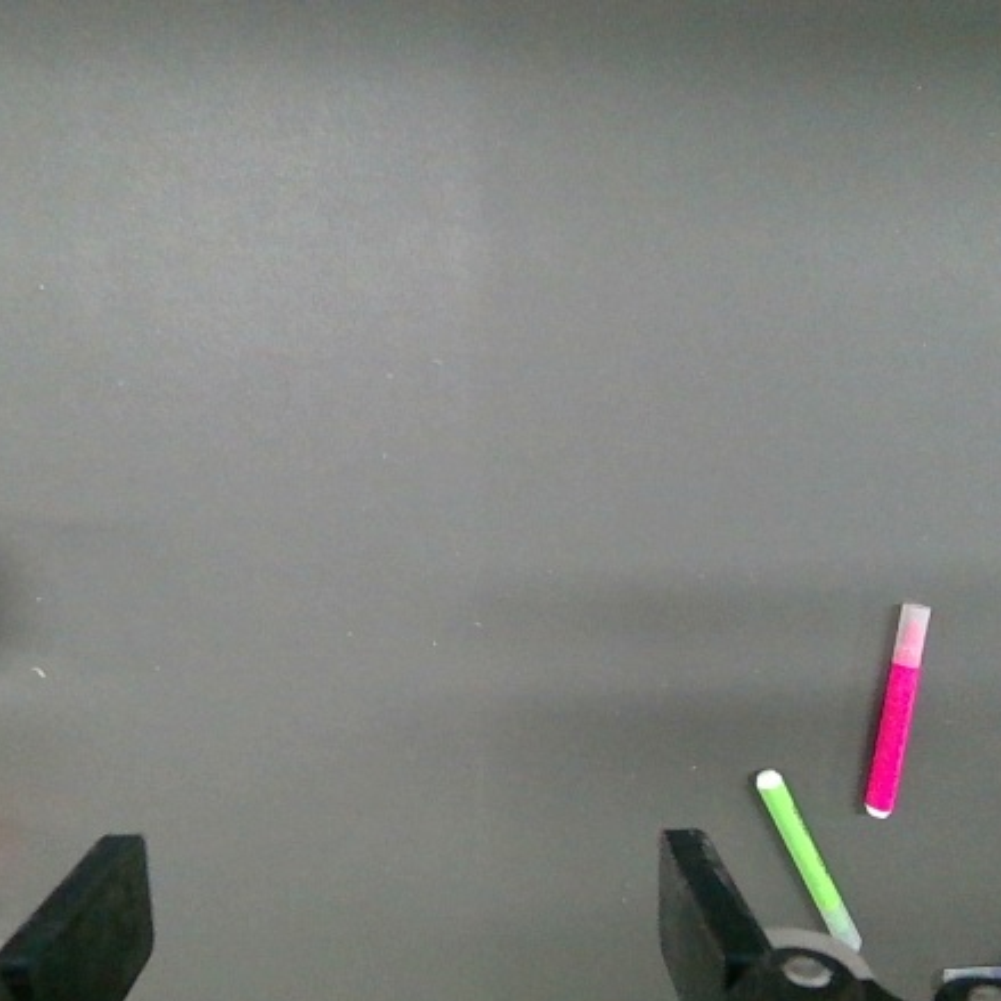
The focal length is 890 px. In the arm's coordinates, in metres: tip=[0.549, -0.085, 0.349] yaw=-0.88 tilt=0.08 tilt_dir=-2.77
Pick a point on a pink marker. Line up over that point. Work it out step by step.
Pink marker: at (904, 673)
Spot straight below the gripper: (460, 565)
Gap right in the picture ≈ 0.260 m
Gap up in the picture ≈ -0.071 m
Picture right, in the arm's axes = (cos(yaw), sin(yaw)) = (cos(-0.88), sin(-0.88)) = (0.637, -0.771)
Picture up, in the arm's axes = (-sin(yaw), cos(yaw)) = (0.771, 0.637)
Move = gap right × picture right + gap up × picture up = 0.260 × (0.637, -0.771) + (-0.071) × (0.771, 0.637) = (0.111, -0.246) m
New position = tip + move = (0.549, -0.085) + (0.111, -0.246) = (0.660, -0.331) m
Distance to move = √(0.111² + (-0.246)²) = 0.270 m
Lined up before the move (within 0.02 m)? 0.270 ≥ 0.02, so no
